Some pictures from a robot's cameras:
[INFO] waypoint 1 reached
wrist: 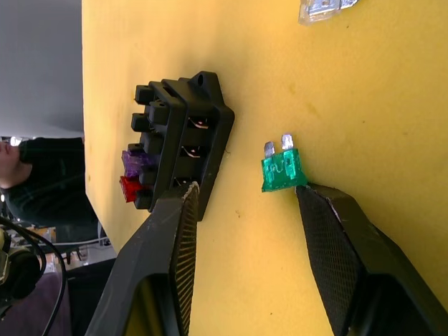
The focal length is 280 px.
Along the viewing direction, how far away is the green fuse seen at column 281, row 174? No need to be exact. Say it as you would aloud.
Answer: Ninety-nine millimetres
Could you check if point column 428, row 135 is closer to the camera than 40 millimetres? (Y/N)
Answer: N
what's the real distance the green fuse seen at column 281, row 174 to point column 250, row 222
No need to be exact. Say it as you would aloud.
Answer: Thirty millimetres
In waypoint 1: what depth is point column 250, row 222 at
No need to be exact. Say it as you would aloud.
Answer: One hundred nineteen millimetres
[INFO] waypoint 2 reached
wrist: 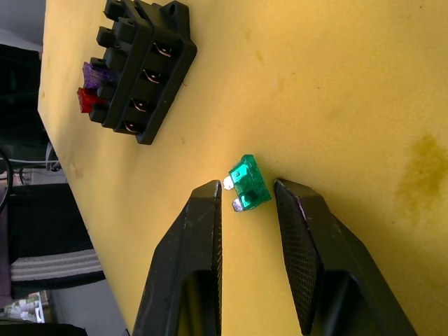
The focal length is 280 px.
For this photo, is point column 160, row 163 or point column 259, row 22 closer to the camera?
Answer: Point column 259, row 22
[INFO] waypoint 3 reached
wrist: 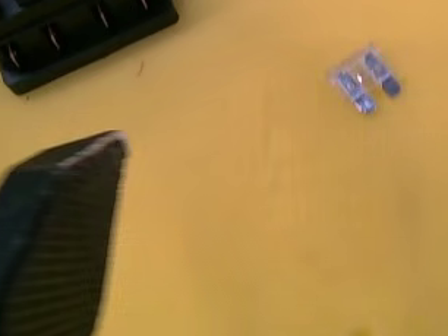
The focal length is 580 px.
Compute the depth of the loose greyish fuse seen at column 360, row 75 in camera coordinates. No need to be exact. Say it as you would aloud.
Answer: One hundred sixty-three millimetres
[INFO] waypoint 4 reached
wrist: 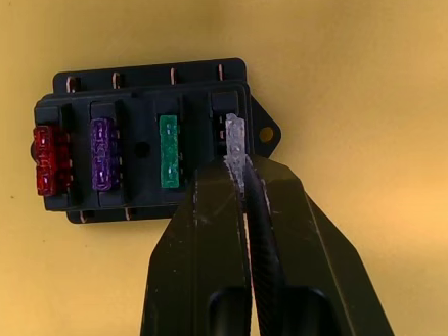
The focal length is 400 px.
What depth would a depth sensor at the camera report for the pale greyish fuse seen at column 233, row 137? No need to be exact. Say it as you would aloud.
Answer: One hundred six millimetres
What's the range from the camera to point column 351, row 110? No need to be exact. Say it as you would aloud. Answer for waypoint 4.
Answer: One hundred thirty-two millimetres
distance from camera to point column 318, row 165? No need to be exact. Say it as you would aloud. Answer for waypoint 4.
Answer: One hundred thirty-four millimetres
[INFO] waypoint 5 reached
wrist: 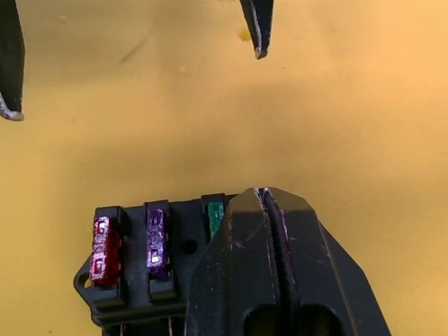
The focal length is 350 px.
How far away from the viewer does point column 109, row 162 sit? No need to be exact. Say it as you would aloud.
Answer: One hundred forty-seven millimetres
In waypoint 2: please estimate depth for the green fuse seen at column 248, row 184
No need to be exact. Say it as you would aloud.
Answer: One hundred millimetres
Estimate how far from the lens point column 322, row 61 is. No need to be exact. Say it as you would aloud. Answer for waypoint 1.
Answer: Eighty-seven millimetres
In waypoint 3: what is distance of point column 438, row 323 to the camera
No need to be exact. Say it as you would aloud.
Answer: One hundred twenty-five millimetres
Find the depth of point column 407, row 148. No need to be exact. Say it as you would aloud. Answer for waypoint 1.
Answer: Seventy millimetres
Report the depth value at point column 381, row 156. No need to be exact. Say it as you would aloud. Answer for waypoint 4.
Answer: One hundred thirty-four millimetres
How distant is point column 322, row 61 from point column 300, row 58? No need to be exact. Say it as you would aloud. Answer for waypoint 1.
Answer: Nine millimetres
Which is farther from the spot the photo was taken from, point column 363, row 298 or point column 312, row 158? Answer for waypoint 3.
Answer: Point column 312, row 158
